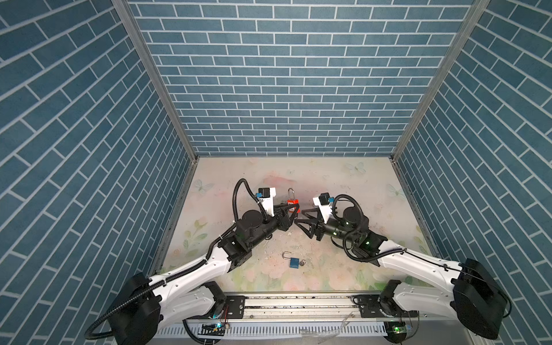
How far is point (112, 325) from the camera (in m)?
0.42
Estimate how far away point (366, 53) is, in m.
0.84
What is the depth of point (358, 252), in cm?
60.9
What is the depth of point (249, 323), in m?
0.73
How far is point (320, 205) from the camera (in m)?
0.67
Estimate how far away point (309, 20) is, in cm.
75.1
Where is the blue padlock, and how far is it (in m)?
(294, 262), 0.842 m
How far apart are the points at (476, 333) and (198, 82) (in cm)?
118.4
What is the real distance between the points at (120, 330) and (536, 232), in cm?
101.0
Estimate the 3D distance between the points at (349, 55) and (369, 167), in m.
0.61
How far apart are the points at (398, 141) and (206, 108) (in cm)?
104.7
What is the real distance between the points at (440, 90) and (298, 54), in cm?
64.0
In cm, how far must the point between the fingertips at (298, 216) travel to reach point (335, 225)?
13.6
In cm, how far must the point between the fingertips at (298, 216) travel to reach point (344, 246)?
18.4
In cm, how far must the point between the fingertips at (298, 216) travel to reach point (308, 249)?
23.3
